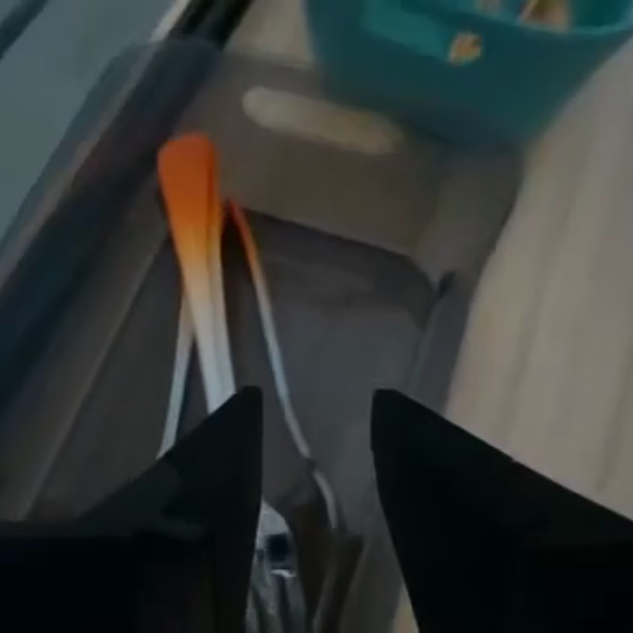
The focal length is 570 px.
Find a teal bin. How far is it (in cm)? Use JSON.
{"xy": [440, 62], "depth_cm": 22.5}
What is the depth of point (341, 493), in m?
0.21
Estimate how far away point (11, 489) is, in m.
0.21
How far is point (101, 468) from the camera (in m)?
0.21
